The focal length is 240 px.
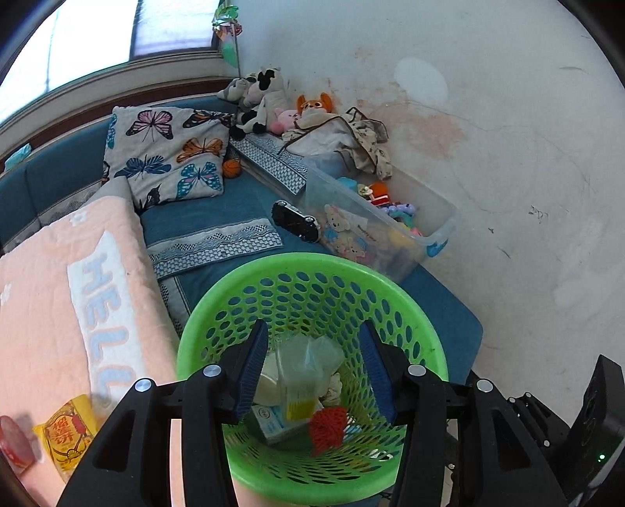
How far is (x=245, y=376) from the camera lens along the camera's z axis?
0.078 metres

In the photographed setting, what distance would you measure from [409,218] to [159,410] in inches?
30.26

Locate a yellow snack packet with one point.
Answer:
(65, 433)

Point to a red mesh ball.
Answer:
[326, 427]

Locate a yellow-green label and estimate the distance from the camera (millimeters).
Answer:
[300, 409], 295 millimeters

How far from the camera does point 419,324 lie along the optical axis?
0.257m

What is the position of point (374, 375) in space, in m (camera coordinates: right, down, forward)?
(0.026, 0.045, 0.088)

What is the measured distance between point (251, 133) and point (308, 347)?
3.234 feet

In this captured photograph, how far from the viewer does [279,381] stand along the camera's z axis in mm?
324

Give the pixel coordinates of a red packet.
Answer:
[16, 445]

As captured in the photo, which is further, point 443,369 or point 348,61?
point 348,61

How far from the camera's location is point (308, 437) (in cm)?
30.8

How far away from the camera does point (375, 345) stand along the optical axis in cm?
9.5

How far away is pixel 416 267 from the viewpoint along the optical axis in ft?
2.573

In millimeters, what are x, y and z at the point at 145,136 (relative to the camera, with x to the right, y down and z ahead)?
(-674, -523, 696)

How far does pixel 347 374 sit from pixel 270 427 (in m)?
0.162

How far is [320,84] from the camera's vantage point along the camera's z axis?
0.804 meters

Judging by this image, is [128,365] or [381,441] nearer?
[128,365]

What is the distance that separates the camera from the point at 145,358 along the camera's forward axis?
0.579 feet

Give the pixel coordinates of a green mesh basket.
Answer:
(313,259)

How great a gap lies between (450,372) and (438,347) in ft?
1.455

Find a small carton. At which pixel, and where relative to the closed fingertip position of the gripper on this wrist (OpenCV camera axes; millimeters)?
[274, 421], offset (-57, 203, 177)

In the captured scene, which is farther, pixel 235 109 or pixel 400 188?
pixel 235 109
